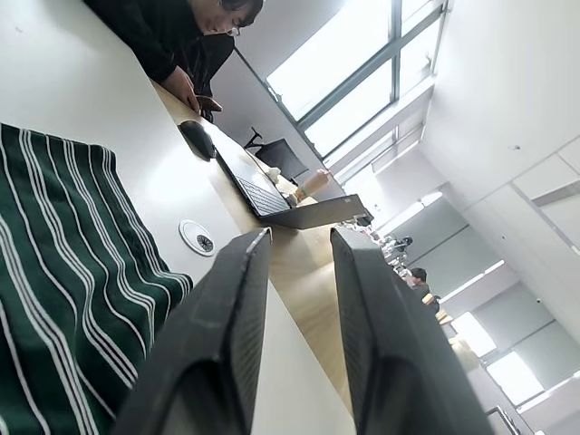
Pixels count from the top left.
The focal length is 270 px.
Measured from the camera, the spot at pixel (449,382) is 5.1 cm away.
Straight-line distance, the spot at pixel (106,402) to the spot at pixel (10,140): 20.9 cm.
The z-distance from the camera to the spot at pixel (10,140) is 20.9 cm.
Out of the spot at pixel (106,402) and the spot at pixel (34,185), the one further from the camera is the spot at pixel (34,185).
